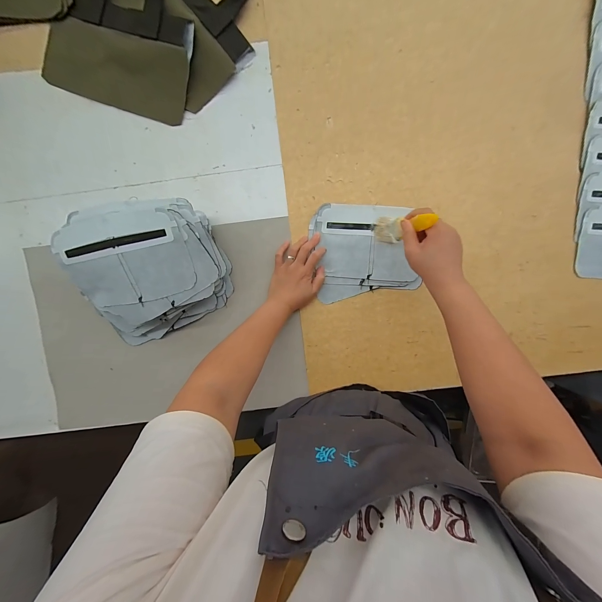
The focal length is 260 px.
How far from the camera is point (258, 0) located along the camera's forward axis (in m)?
0.419

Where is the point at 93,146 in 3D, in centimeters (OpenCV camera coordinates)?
(-36.3, -27.1, 44.8)

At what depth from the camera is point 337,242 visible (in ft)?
1.542

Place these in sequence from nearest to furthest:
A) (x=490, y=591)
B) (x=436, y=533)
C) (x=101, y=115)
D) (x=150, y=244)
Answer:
(x=490, y=591)
(x=436, y=533)
(x=150, y=244)
(x=101, y=115)

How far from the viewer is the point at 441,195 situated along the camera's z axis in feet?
1.523

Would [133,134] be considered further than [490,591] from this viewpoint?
Yes

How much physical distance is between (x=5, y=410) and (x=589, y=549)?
3.749ft

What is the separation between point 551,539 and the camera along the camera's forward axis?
0.173 metres

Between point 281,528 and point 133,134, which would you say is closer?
point 281,528

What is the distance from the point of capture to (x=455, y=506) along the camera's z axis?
17.4cm

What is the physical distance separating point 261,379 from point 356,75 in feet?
2.159

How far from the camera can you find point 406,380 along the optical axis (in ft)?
1.603

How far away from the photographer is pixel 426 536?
163mm

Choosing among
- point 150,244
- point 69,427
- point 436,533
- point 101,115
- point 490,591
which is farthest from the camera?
point 69,427

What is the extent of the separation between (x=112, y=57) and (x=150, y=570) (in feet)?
2.153

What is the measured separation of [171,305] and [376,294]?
0.363 m

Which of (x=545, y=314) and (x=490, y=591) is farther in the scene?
(x=545, y=314)

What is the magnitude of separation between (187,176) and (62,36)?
0.923ft

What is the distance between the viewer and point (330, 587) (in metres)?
0.149

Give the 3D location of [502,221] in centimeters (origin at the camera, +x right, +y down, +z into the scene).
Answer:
(37.0, -14.7, 46.8)

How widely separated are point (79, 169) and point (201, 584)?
0.602 metres

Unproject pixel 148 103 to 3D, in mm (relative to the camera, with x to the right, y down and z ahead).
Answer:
(-259, -336, 435)

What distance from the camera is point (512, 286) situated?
0.480 m
